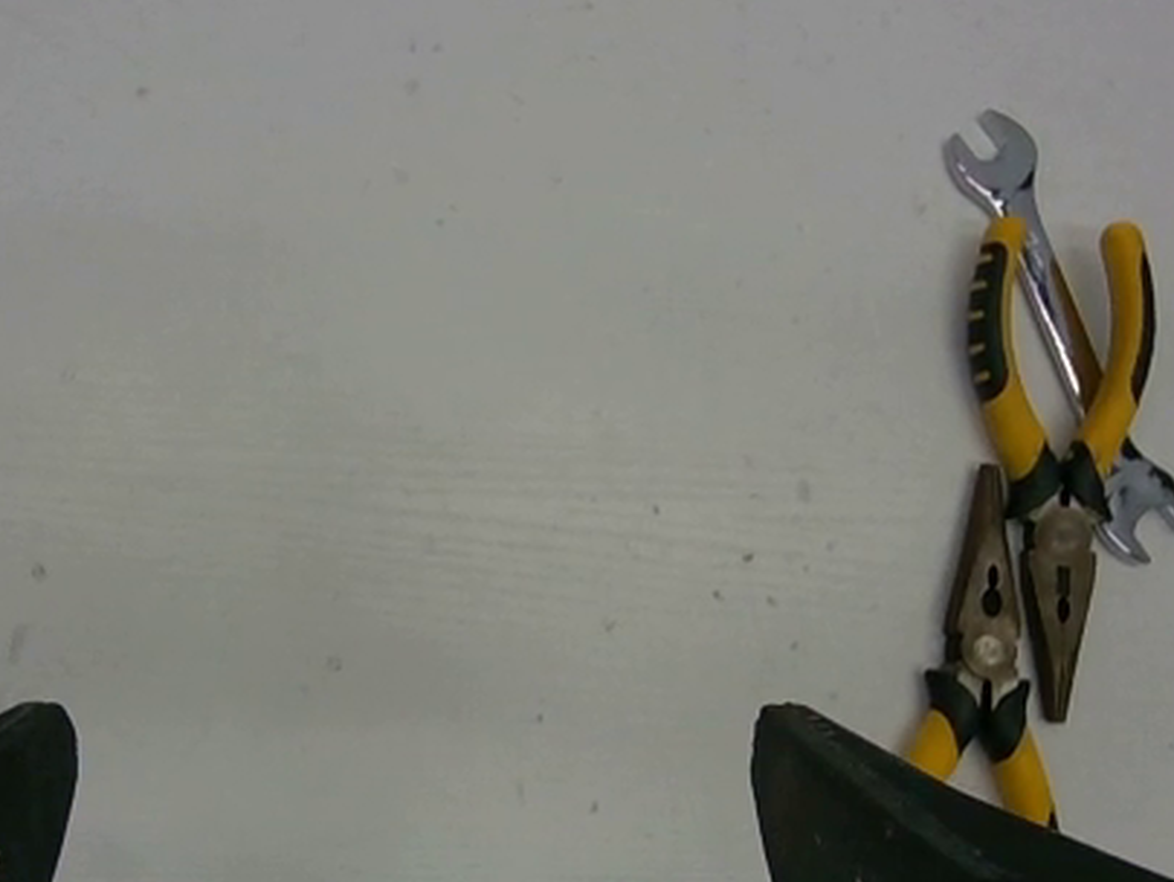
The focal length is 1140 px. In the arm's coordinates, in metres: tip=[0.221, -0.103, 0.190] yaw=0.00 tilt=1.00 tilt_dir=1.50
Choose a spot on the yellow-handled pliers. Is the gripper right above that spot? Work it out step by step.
Yellow-handled pliers: pixel (1056, 494)
Spot straight below the gripper: (371, 732)
Error right in the picture ≈ 0.217 m
Error up in the picture ≈ 0.074 m
Picture right, in the arm's axes = (cos(yaw), sin(yaw)) = (cos(0.00), sin(0.00)) = (1.000, 0.000)
Picture up, in the arm's axes = (-sin(yaw), cos(yaw)) = (0.000, 1.000)
Move = error right × picture right + error up × picture up = 0.217 × (1.000, 0.000) + 0.074 × (0.000, 1.000) = (0.217, 0.074) m
Goal = tip + move = (0.221, -0.103) + (0.217, 0.074) = (0.438, -0.029) m
Distance to move = √(0.217² + 0.074²) = 0.229 m
Lined up (within 0.02 m)? 0.229 ≥ 0.02, so no
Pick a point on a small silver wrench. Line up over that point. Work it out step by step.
Small silver wrench: pixel (998, 181)
Spot straight below the gripper: (371, 732)
Error right in the picture ≈ 0.207 m
Error up in the picture ≈ 0.181 m
Picture right, in the arm's axes = (cos(yaw), sin(yaw)) = (cos(0.00), sin(0.00)) = (1.000, 0.000)
Picture up, in the arm's axes = (-sin(yaw), cos(yaw)) = (0.000, 1.000)
Move = error right × picture right + error up × picture up = 0.207 × (1.000, 0.000) + 0.181 × (0.000, 1.000) = (0.207, 0.181) m
Goal = tip + move = (0.221, -0.103) + (0.207, 0.181) = (0.428, 0.078) m
Distance to move = √(0.207² + 0.181²) = 0.275 m
Already lined up (within 0.02 m)? 0.275 ≥ 0.02, so no
